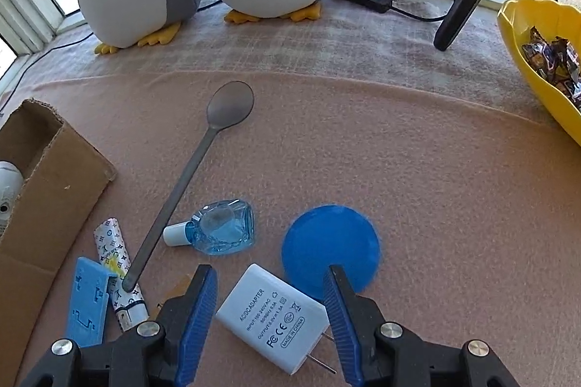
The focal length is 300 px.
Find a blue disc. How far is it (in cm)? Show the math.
Location: (328, 235)
Edge pixels: (282, 262), (378, 240)
Apparent size = sqrt((378 - 282)**2 + (262 - 240)**2) = 98 px
True size ~ 4.9 cm
Distance = focal length * true size / apparent size = 300 * 4.9 / 98 = 15.0 cm
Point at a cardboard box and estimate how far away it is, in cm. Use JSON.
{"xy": [66, 174], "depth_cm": 17.5}
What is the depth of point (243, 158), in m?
0.197
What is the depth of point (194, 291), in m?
0.098
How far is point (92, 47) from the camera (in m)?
0.377
